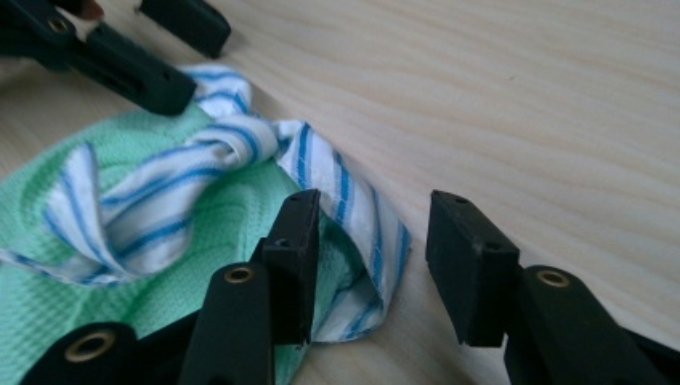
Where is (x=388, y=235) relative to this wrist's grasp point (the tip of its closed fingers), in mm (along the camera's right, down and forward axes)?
(5, 5, -18)

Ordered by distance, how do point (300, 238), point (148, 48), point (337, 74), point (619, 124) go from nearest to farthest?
point (300, 238), point (619, 124), point (337, 74), point (148, 48)

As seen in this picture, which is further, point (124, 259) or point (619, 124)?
point (619, 124)

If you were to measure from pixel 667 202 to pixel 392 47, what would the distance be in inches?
5.01

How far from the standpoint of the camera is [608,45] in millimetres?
152

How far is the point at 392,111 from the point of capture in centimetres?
15.4

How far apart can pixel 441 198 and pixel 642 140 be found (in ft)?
0.312

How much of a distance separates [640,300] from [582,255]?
0.060 ft

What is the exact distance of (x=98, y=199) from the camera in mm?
92

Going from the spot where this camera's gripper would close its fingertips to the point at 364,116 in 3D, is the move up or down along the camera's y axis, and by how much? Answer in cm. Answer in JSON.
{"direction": "up", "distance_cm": 4.0}

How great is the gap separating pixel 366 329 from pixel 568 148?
10.2cm

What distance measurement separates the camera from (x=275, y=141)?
107 mm

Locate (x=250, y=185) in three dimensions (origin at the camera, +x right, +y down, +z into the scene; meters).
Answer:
(-0.027, -0.002, 0.106)

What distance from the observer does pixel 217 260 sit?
10.4 centimetres

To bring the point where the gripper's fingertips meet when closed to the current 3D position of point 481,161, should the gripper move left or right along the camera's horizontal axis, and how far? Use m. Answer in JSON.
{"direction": "right", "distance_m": 0.046}

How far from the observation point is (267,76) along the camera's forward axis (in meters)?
0.179

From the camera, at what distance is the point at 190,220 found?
99 mm

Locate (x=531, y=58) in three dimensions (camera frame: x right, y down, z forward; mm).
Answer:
(87, -60, 156)

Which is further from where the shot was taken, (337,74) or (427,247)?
(337,74)

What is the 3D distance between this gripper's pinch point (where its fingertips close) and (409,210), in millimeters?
24

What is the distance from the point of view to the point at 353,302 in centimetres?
9.3

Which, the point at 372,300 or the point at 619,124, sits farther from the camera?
the point at 619,124

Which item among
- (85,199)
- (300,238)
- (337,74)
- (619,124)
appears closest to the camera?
(300,238)

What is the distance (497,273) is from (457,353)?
1.99 inches

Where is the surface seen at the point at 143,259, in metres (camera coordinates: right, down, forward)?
(-0.054, 0.018, 0.095)

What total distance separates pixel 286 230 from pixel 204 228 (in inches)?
1.77

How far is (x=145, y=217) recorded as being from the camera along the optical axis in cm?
9.5
